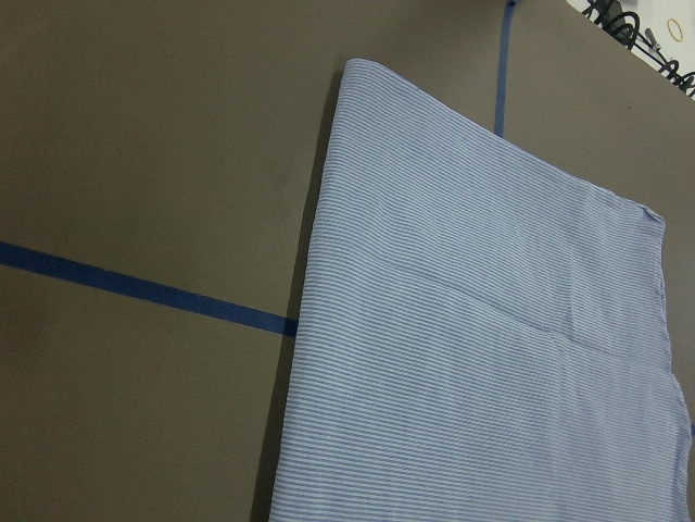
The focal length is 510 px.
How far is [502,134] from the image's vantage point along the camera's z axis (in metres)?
0.416

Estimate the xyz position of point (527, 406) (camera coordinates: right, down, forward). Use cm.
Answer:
(12.7, 10.1, 35.9)

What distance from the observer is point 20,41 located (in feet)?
0.817

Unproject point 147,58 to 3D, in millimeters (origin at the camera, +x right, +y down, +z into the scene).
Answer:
(-112, -114, 280)

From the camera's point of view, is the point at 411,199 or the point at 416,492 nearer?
the point at 416,492

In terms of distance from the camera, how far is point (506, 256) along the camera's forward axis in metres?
0.384

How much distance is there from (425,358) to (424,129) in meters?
0.164

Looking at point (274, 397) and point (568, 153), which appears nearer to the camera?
point (274, 397)

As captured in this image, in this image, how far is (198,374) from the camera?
0.256 meters

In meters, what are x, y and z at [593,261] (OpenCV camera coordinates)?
(0.210, -0.002, 0.432)

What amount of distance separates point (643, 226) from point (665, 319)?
88 mm

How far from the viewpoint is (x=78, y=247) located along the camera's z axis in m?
0.243

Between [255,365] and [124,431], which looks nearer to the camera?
[124,431]

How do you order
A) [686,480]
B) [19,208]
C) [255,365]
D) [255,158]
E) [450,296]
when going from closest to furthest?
[19,208] → [255,365] → [255,158] → [450,296] → [686,480]

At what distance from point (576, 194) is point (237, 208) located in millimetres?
298

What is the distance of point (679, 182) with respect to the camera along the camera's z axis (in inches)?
21.45

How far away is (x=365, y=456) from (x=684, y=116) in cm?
55.9

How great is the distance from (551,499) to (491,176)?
0.238 m

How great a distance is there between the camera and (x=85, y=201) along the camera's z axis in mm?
249

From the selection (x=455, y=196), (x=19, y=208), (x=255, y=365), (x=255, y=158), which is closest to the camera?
(x=19, y=208)

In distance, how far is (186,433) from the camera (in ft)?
0.811

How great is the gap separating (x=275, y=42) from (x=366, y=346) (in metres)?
0.202

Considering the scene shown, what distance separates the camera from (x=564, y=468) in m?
0.366
